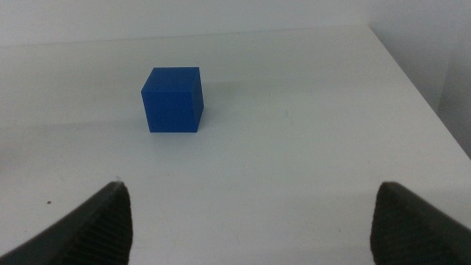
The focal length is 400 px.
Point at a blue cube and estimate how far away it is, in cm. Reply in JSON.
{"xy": [172, 92], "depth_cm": 38.3}
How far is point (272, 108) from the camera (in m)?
0.44
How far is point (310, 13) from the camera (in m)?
0.61
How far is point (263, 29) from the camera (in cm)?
62.4
